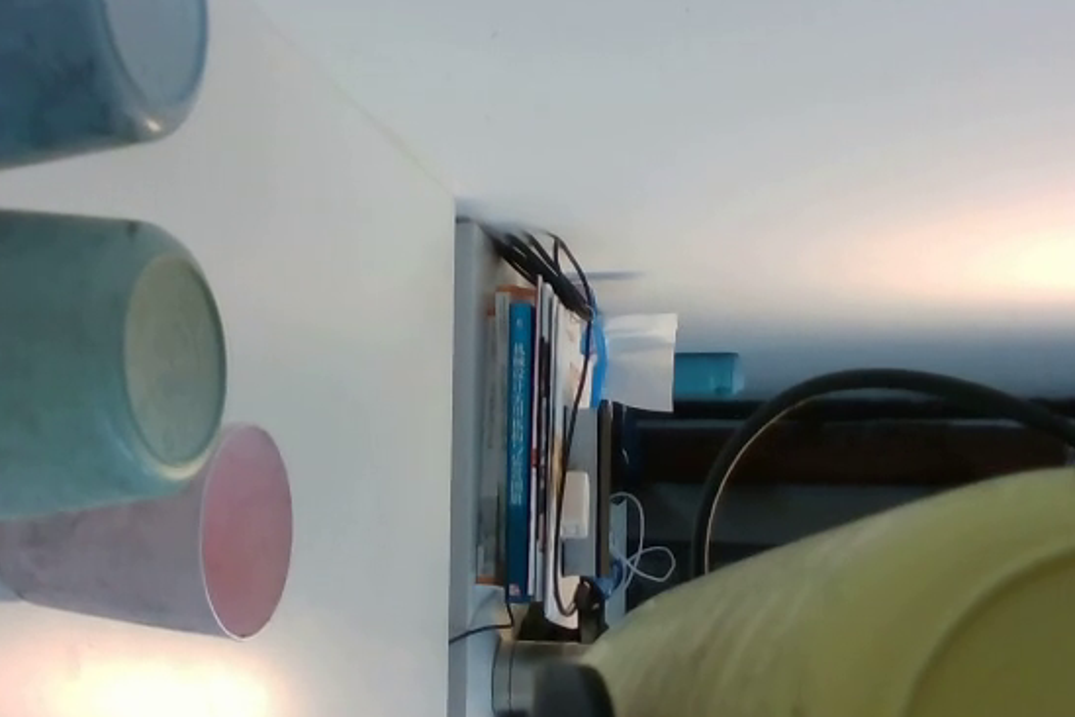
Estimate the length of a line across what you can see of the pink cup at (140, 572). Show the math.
True span ~ 7.5 cm
Edges: (58, 606), (289, 511)
Span in the image = sqrt((289 - 58)**2 + (606 - 511)**2) = 250 px
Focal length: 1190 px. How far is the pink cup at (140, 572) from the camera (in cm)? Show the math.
Depth = focal length * true span / span in the image = 1190 * 7.5 / 250 = 35.7 cm
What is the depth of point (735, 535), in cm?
196.9
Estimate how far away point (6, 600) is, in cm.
35.6
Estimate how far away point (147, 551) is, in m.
0.33
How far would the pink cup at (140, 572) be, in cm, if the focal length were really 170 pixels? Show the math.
Depth = focal length * true span / span in the image = 170 * 7.5 / 250 = 5.1 cm
